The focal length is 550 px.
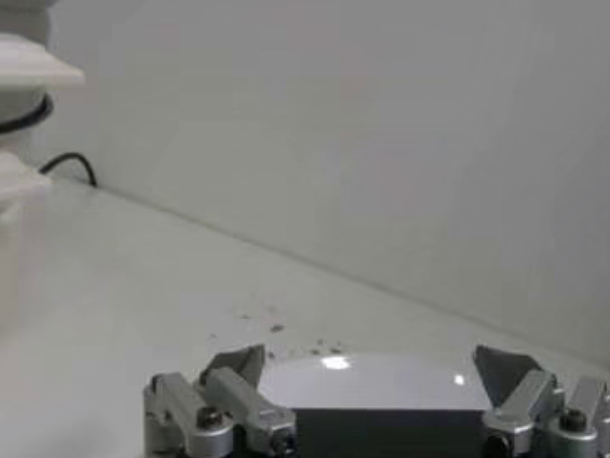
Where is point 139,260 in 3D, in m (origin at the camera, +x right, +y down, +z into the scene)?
(-0.151, 0.029, 0.518)

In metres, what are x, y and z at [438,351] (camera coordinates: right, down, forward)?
(0.122, 0.111, 0.492)

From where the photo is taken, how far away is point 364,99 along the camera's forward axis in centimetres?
53.6

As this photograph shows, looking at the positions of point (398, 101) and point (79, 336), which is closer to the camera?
point (79, 336)

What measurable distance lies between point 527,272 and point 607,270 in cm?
7.4

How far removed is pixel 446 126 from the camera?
514mm

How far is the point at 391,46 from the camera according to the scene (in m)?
0.51

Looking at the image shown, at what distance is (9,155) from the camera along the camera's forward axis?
30.1cm

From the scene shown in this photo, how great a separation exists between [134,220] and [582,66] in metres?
0.47

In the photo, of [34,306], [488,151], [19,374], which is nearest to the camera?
[19,374]

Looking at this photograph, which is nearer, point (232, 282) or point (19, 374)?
point (19, 374)

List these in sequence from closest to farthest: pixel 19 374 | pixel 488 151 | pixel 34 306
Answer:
pixel 19 374 < pixel 34 306 < pixel 488 151

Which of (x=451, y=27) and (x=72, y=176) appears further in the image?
(x=72, y=176)

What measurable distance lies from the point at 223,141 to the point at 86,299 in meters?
0.23

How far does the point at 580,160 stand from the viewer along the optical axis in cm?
48.3

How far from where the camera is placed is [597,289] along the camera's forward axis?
50.9cm

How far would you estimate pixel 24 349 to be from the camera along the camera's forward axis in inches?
14.49

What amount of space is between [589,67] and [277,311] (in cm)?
34.8

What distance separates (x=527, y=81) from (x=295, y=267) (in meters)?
0.29

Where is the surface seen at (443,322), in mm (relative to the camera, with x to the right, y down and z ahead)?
(140, 94, 544)

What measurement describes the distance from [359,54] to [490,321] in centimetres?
29.8

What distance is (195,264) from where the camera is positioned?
541 mm

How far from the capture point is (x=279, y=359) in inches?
16.70
